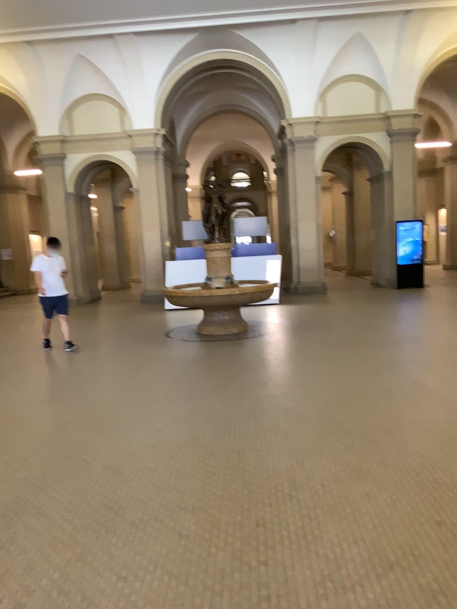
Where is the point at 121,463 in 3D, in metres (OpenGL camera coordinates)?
(-0.73, -1.10, -3.44)

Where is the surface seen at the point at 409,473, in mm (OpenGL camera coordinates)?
(1088, -1032, -3062)

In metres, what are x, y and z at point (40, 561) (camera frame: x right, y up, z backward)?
(-0.90, -1.24, -2.42)

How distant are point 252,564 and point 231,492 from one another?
0.68 m

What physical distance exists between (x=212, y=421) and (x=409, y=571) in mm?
2178

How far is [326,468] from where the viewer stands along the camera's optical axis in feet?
10.5

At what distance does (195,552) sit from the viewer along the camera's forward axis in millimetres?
2408

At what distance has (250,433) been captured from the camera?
387cm

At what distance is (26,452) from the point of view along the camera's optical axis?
3.76 meters

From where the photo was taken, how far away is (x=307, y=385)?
16.2 feet

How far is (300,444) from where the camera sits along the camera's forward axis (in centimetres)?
359

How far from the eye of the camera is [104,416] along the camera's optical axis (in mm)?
4406

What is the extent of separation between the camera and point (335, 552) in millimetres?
2348

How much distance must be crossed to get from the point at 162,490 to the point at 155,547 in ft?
1.91

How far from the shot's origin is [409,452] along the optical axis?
3361 mm
